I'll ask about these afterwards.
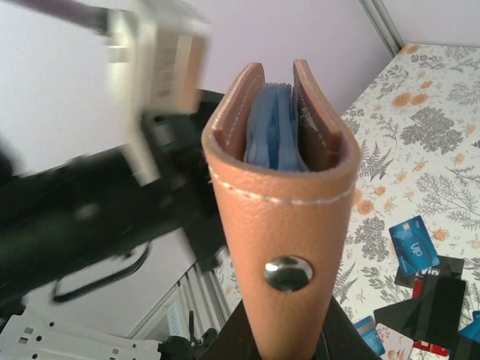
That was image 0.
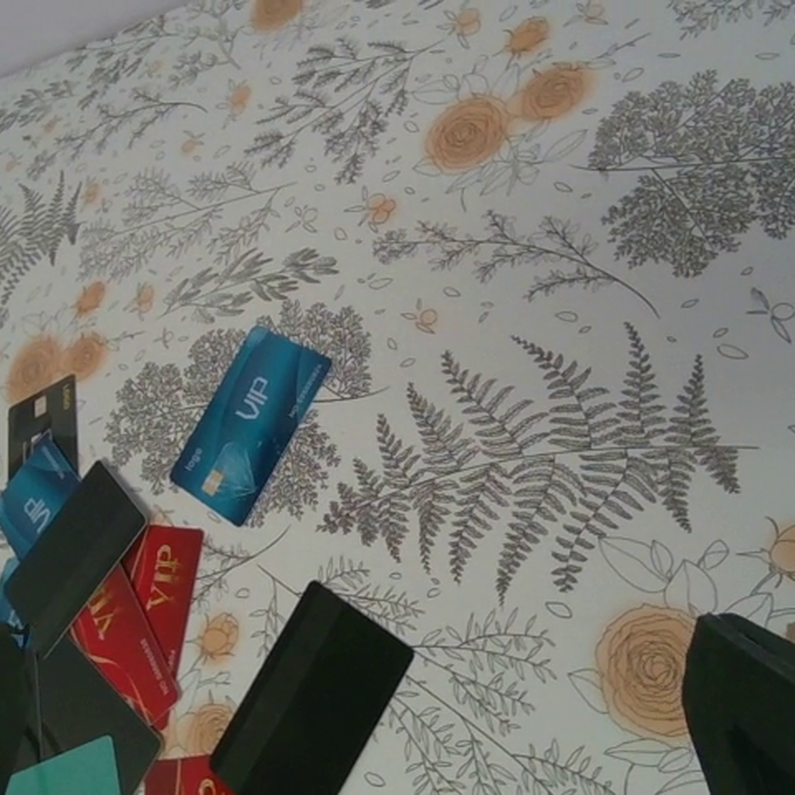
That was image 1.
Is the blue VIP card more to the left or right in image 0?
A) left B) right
B)
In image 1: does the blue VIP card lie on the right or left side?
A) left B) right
A)
